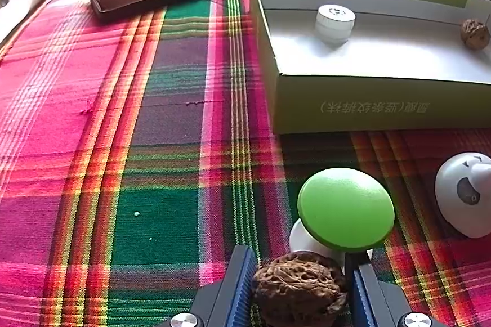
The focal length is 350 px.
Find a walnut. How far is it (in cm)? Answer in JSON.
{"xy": [299, 289], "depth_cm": 9.6}
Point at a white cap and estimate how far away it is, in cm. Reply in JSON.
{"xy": [334, 22], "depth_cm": 22.3}
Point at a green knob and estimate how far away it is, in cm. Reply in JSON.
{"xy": [347, 210], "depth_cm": 11.3}
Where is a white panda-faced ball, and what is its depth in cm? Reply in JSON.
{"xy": [472, 197], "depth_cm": 13.9}
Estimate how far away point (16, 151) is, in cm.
14.5
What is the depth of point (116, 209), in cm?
13.5
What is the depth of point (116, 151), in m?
0.155
